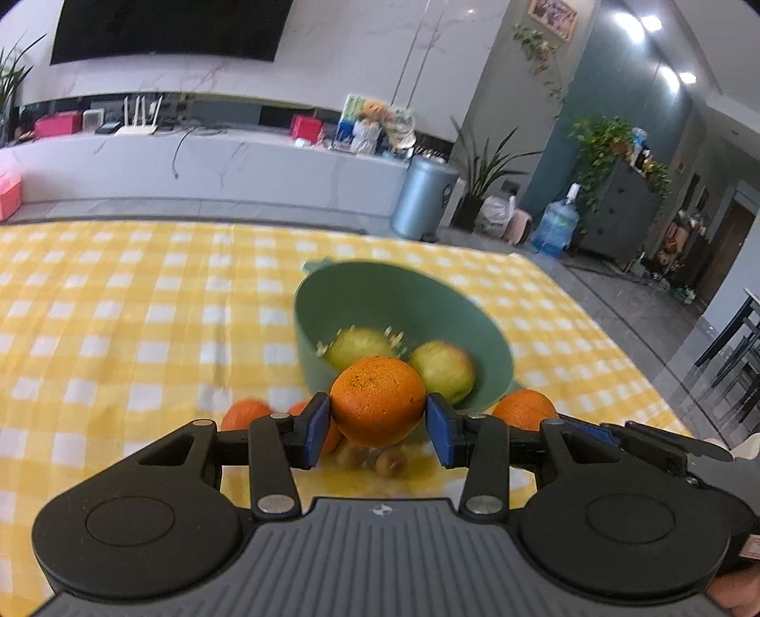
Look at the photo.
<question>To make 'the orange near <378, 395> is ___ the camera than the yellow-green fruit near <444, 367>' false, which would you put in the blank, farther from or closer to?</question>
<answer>farther from</answer>
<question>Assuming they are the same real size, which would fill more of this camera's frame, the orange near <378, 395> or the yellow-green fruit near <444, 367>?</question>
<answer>the orange</answer>
